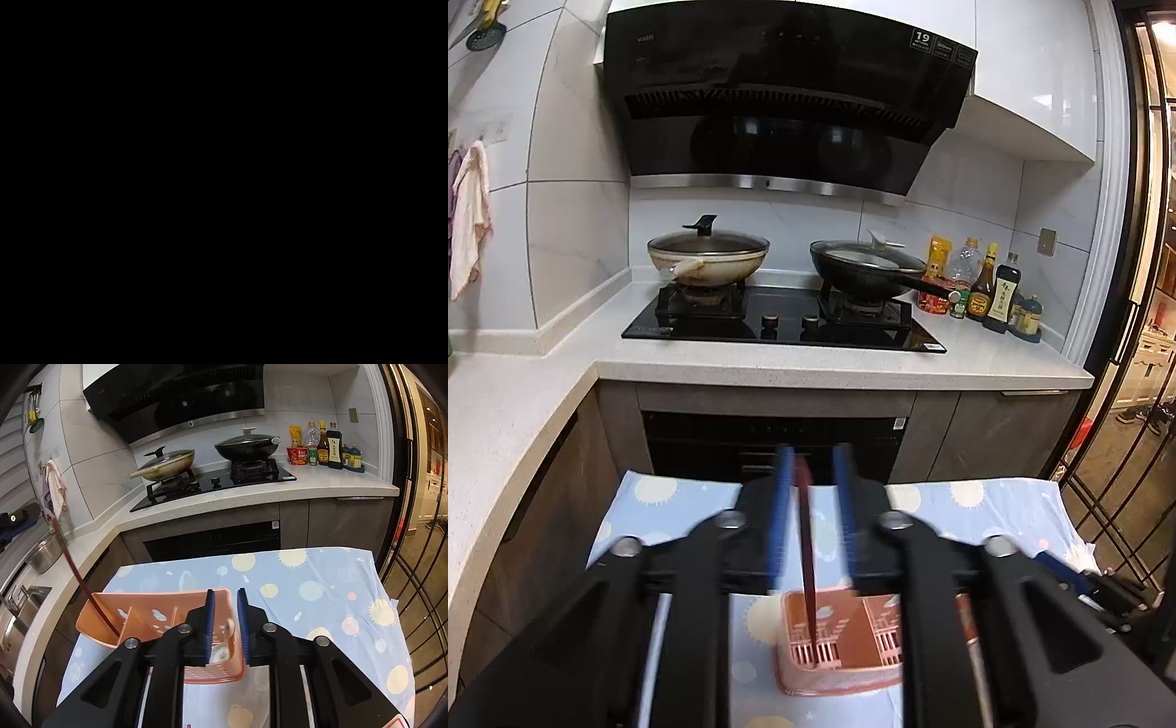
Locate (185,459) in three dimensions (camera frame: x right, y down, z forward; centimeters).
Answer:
(-19.0, -44.4, 73.0)

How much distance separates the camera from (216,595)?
0.16 metres

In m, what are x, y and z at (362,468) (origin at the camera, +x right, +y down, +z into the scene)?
(0.749, -0.454, 0.641)

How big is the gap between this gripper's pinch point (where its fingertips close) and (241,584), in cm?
21.2

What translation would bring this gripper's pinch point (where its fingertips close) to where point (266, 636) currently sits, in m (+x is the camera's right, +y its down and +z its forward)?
(0.017, 0.002, -0.058)

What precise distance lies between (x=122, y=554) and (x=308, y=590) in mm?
736

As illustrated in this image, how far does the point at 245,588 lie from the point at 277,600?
2.59 inches

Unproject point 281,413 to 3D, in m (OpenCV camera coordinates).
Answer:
(0.353, -0.863, 0.780)

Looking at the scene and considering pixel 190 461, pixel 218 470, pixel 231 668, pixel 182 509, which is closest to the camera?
pixel 231 668

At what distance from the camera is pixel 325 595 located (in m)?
0.27

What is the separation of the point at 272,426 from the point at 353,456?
0.52 m

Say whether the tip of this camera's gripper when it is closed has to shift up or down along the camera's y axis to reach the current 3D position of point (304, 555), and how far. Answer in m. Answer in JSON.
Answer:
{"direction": "up", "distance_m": 0.030}

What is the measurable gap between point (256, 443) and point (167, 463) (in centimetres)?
40.0

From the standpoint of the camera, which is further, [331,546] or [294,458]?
[294,458]

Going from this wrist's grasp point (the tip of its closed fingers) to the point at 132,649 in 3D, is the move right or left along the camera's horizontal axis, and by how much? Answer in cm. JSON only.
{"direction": "left", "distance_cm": 4.0}

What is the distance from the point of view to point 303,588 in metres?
0.30

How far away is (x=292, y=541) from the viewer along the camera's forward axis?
0.69m

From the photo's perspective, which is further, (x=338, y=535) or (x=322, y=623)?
(x=338, y=535)

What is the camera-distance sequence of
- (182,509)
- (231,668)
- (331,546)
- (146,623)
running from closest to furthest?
(231,668)
(146,623)
(182,509)
(331,546)

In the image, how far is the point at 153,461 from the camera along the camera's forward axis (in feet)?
2.32

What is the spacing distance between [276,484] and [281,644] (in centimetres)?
63.5

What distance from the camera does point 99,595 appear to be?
0.17m

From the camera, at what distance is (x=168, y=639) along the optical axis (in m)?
0.07

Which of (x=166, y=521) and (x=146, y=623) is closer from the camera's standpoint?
(x=146, y=623)

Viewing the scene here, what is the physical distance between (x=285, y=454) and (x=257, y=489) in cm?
60.2

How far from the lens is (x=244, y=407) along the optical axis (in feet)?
2.38

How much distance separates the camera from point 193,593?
6.32 inches
